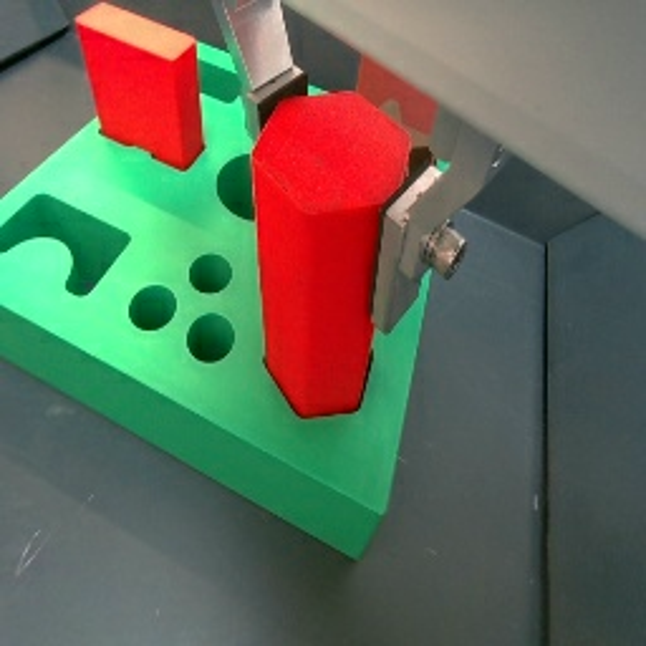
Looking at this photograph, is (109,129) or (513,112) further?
(109,129)

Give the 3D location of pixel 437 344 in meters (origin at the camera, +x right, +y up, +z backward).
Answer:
(0.084, -0.011, -0.270)

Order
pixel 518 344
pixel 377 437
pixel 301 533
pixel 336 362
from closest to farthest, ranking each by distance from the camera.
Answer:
pixel 336 362 < pixel 377 437 < pixel 301 533 < pixel 518 344

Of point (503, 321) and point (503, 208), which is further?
point (503, 208)

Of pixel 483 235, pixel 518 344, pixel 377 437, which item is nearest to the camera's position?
pixel 377 437

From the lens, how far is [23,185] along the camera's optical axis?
220mm

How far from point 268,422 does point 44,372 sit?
0.134 meters

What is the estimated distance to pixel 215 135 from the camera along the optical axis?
0.875 ft

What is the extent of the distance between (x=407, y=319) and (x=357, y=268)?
0.091 metres

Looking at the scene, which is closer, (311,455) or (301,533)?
(311,455)

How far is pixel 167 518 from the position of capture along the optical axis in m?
0.193

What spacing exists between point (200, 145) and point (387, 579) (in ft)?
0.723

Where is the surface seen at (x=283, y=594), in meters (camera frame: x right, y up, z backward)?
(-0.015, -0.096, -0.184)

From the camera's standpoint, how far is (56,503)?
0.189m

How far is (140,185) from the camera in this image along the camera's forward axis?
0.233 meters

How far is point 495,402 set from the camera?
0.253m

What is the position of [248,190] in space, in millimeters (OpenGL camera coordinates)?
(-47, 70, -277)

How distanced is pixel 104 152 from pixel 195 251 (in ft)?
0.291

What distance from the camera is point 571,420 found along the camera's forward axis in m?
0.233

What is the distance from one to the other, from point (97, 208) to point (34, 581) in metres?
0.142

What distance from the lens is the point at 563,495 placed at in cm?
21.3

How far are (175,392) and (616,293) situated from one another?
0.907ft

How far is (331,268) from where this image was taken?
0.123 meters
